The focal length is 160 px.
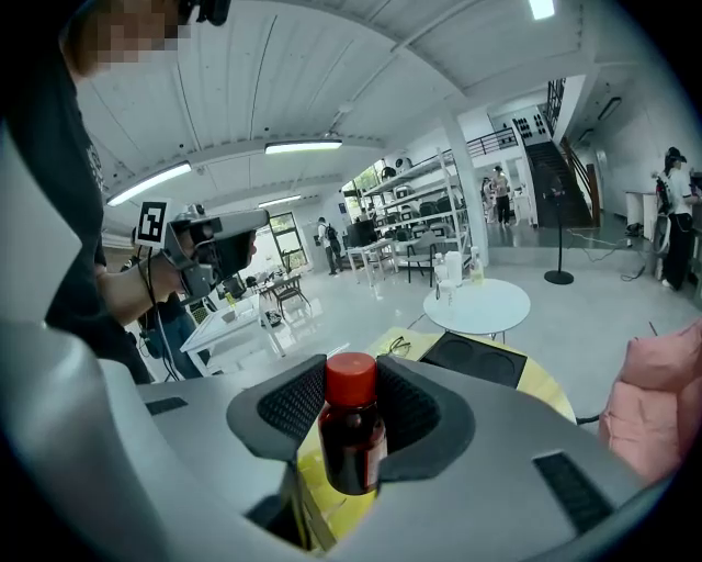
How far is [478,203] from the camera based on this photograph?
2.205 m

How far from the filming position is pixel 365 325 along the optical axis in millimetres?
2203

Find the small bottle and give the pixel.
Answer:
(352, 434)

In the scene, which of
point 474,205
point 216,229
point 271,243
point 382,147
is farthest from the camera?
point 271,243

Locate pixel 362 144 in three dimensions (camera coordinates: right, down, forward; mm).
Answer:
(237, -2714, 2873)

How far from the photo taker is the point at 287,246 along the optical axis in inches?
207.92

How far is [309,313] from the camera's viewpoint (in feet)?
10.165

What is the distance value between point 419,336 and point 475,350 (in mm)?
173

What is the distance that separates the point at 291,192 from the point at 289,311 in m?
3.428

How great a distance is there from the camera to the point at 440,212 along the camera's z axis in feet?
8.325

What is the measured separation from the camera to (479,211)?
7.316 ft

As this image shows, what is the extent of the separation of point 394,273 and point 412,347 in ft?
10.796

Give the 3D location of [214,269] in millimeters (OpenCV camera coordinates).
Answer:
(-215, -13, 221)

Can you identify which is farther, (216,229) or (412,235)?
(412,235)

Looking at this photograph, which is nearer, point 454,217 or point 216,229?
point 216,229

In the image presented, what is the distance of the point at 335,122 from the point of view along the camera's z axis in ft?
6.987

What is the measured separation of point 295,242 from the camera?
534.5 cm

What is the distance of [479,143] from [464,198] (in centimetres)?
600.4
